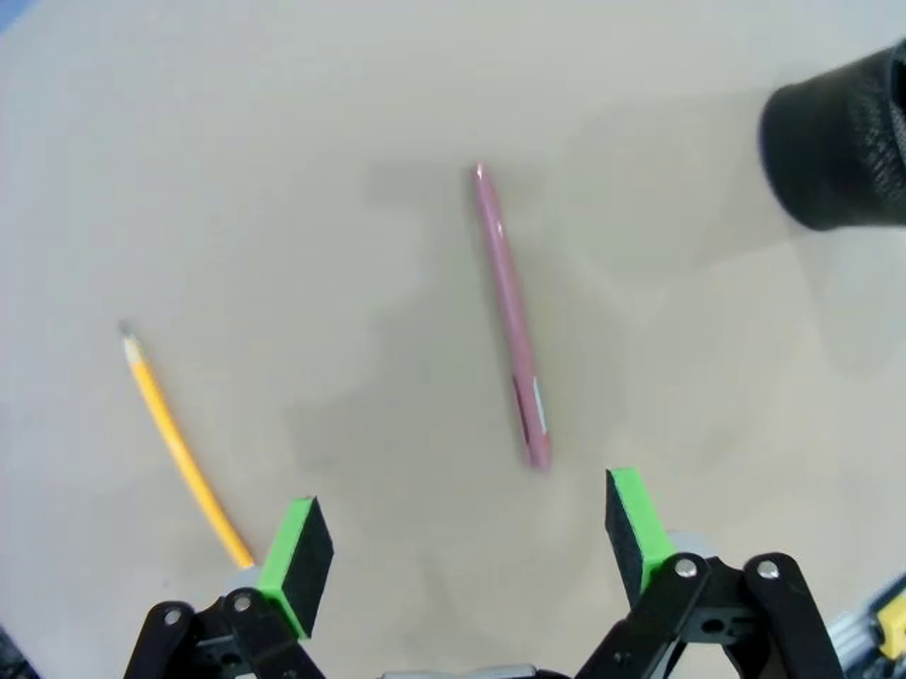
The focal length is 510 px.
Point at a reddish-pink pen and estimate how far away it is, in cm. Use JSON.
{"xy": [489, 205], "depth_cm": 21.9}
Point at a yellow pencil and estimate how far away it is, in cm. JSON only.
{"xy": [139, 368], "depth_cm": 22.6}
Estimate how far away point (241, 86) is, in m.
0.210
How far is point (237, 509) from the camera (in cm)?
24.5
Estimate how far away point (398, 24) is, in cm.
20.6
